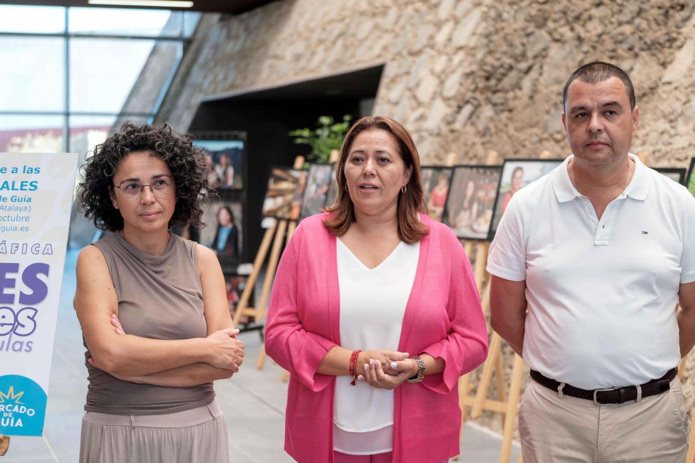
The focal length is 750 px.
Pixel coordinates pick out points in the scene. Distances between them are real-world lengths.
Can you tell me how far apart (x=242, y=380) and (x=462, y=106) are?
2.70 meters

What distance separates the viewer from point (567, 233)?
2107 mm

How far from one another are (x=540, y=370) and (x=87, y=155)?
4.89 ft

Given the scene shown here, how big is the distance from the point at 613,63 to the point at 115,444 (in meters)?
4.05

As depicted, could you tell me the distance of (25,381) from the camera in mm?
2002

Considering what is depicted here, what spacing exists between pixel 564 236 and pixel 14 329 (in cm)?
152

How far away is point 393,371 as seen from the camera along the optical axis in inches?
79.0

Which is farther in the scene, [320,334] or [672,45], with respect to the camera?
[672,45]

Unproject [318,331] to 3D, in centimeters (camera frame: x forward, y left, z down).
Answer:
(212, 8, 28)

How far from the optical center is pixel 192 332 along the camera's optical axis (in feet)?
6.54

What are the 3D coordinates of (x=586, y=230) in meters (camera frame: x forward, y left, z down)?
(2.09, -0.66, 0.00)

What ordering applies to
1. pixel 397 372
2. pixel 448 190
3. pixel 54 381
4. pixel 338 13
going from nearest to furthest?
pixel 397 372 < pixel 448 190 < pixel 54 381 < pixel 338 13

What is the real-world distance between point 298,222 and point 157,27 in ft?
25.2

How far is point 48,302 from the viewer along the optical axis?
204 centimetres

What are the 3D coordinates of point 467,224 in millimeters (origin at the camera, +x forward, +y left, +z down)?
(4230, -675, -39)

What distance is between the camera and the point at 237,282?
22.6 ft

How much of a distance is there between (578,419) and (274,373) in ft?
13.8

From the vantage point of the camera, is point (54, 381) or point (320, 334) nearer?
point (320, 334)

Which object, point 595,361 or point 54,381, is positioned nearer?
point 595,361

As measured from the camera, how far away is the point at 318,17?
8570mm

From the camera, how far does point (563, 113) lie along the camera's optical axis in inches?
84.0

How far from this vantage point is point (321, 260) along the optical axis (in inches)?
84.0

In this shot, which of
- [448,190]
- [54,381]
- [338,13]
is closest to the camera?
[448,190]
